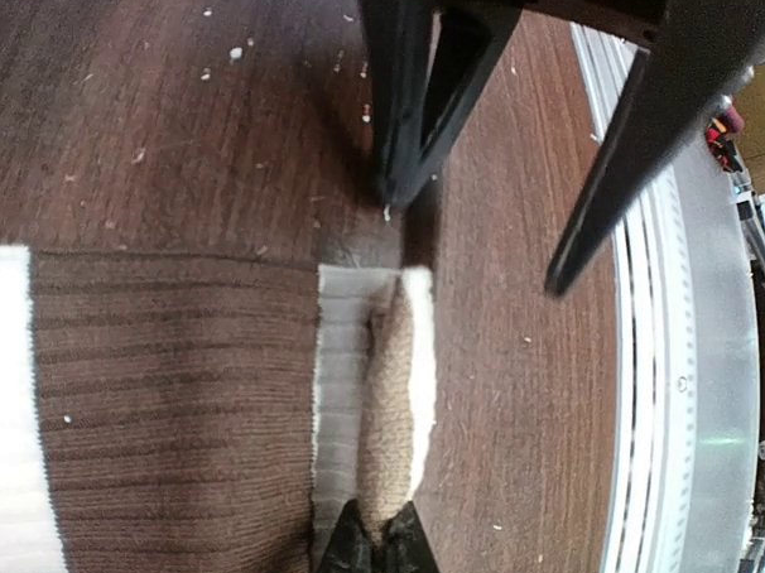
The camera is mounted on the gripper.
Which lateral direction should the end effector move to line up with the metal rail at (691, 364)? right
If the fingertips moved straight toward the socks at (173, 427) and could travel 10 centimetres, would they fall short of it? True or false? false
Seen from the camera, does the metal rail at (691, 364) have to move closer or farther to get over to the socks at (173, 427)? closer
